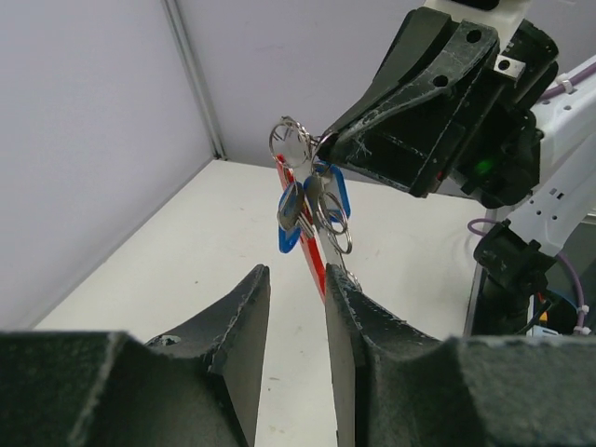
Measured in 3D, the distance from the spot at (78, 119) to the spot at (453, 266) is 75.2 centimetres.
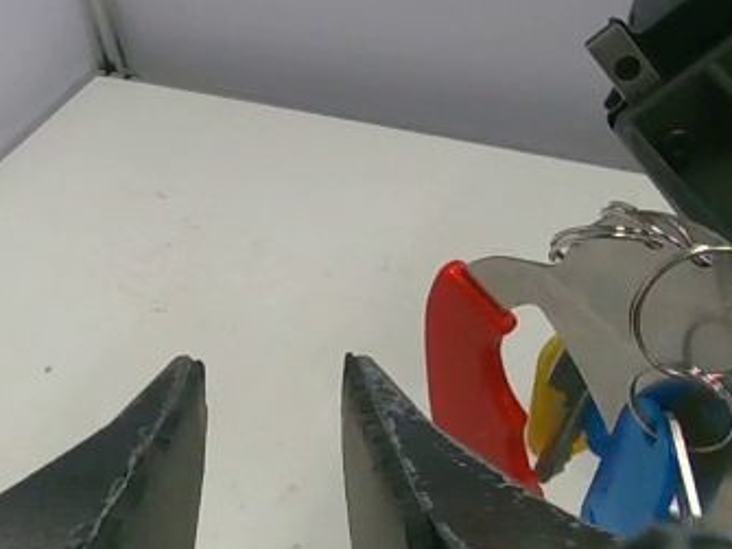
Measured in 3D, the distance from the spot at (171, 418) to the spot at (232, 458) is 49.9 centimetres.
